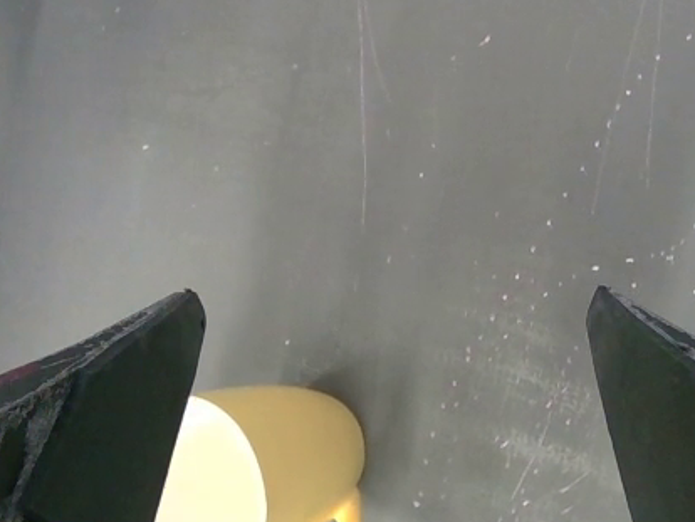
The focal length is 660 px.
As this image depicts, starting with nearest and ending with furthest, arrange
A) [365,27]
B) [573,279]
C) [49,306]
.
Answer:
1. [573,279]
2. [365,27]
3. [49,306]

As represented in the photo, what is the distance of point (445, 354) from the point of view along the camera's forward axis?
13.14 inches

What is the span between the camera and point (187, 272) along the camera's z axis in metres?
0.421

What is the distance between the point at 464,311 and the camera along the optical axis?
1.081ft

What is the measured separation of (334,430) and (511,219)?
13.4 centimetres

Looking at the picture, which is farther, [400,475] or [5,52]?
[5,52]

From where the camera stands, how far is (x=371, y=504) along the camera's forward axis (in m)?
0.351

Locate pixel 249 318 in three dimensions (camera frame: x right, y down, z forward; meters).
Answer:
(-0.056, 0.033, 0.396)

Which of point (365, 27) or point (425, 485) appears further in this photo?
point (365, 27)

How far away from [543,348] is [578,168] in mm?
87

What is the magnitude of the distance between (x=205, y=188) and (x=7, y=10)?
0.260 metres

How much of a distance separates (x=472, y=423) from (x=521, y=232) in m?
0.097

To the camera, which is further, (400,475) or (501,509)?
(400,475)

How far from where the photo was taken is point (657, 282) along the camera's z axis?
0.932ft

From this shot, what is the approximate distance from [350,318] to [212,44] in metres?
0.200

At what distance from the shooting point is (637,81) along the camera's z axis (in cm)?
29.1

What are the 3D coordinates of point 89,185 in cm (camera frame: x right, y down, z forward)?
(-17.7, -5.3, 46.9)

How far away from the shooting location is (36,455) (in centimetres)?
8.9

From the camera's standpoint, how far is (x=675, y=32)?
0.283 meters

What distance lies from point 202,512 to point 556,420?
0.160m

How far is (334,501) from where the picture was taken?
1.020ft

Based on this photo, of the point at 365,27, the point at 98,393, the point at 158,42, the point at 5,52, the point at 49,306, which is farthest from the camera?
the point at 5,52

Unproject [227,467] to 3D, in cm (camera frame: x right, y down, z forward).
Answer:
(-4.7, 8.1, 27.0)
